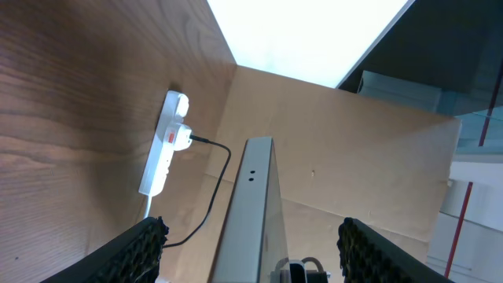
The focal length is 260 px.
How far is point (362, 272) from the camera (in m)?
0.085
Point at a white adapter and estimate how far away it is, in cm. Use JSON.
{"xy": [171, 141], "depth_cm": 46.3}
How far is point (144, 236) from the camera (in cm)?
8.4
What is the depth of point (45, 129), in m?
0.259
